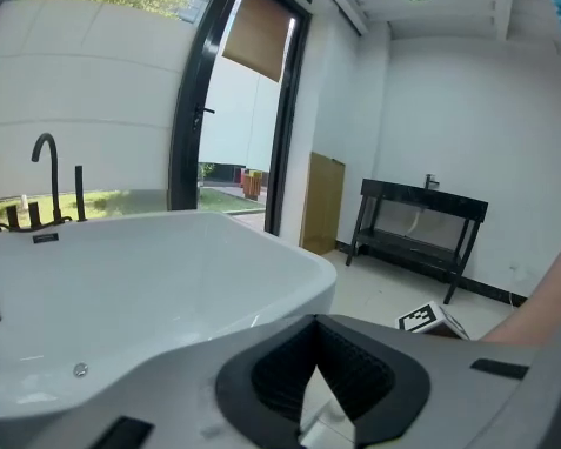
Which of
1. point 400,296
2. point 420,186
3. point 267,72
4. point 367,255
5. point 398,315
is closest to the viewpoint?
point 398,315

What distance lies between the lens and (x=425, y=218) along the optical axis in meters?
1.44

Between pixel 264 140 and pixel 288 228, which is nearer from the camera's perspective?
pixel 264 140

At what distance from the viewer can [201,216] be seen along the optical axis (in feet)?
2.68

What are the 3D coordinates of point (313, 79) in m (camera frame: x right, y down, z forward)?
(0.258, -1.354, 1.357)

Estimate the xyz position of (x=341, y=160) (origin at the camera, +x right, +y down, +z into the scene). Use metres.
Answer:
(0.659, -0.716, 1.811)

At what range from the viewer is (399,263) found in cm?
170.3

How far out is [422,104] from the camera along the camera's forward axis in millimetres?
1281

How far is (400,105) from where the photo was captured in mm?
1462

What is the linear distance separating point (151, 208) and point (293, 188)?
1169 mm

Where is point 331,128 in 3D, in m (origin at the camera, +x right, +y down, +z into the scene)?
(0.470, -0.945, 1.560)

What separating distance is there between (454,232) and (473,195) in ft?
1.33

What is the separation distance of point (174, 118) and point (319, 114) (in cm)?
114.7

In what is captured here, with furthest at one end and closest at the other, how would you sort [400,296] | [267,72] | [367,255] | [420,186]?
1. [367,255]
2. [420,186]
3. [267,72]
4. [400,296]

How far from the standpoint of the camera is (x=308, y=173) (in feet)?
4.90

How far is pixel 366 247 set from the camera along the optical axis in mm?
2002

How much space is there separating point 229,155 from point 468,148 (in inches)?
86.19

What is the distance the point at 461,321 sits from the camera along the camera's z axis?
0.78 m

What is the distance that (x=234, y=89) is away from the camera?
3.954 ft

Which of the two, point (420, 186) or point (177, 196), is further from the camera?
point (420, 186)

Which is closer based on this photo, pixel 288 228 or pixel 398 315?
pixel 398 315

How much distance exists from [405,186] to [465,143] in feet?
2.92

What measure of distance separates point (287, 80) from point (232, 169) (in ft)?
3.38
